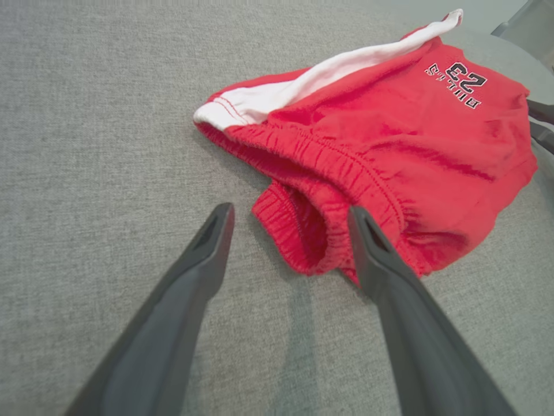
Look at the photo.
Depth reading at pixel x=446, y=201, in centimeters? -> 15.1
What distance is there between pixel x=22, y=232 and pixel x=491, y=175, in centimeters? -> 25.9
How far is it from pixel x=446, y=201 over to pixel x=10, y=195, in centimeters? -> 20.6
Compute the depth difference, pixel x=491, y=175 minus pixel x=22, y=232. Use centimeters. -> 7.6
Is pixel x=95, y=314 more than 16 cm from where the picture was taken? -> nope
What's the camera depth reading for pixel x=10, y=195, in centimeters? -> 11.2
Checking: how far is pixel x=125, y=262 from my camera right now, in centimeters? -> 11.6
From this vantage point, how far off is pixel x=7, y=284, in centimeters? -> 10.1
